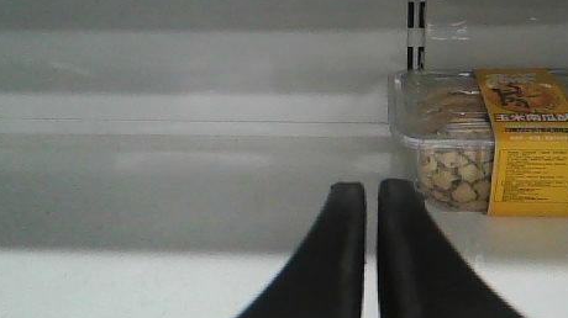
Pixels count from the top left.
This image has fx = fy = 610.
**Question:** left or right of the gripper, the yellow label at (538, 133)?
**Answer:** Right.

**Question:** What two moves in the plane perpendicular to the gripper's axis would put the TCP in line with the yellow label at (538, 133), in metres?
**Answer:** Right by 0.141 metres, down by 0.155 metres.

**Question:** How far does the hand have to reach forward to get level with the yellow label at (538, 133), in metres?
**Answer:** 0.343 metres.

